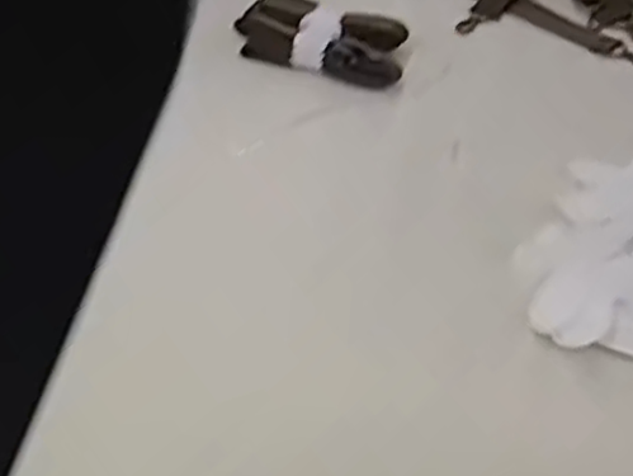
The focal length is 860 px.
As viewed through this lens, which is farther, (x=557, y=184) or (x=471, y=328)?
(x=557, y=184)

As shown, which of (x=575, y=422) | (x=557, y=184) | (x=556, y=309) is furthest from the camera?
(x=557, y=184)

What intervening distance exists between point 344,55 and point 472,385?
16.63 inches

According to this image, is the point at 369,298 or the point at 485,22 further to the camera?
the point at 485,22

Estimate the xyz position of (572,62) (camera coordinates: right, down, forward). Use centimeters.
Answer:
(30.0, -20.5, 103.4)

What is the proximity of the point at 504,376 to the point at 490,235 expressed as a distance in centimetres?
14.9

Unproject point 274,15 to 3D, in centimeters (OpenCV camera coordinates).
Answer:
(-5.0, -26.3, 103.3)

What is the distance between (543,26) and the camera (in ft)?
3.559

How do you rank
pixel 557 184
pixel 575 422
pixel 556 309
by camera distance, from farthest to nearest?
pixel 557 184 > pixel 556 309 > pixel 575 422

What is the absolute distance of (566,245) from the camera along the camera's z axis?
76.7cm

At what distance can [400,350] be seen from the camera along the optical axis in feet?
2.452

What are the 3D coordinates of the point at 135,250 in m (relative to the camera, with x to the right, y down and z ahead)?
(-0.199, 0.014, 0.943)

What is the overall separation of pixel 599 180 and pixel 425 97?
0.213 m

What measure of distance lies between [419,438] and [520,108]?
1.383 ft

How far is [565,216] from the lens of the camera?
784 millimetres

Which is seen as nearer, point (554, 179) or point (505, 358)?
point (505, 358)

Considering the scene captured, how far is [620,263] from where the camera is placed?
0.756 m

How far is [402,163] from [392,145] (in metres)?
0.036

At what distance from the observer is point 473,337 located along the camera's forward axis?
2.398 ft

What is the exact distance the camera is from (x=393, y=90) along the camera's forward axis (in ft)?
3.231

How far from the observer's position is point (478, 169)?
2.866 ft

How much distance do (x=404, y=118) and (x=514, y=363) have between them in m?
0.355

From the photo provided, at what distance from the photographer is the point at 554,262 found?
2.483 ft
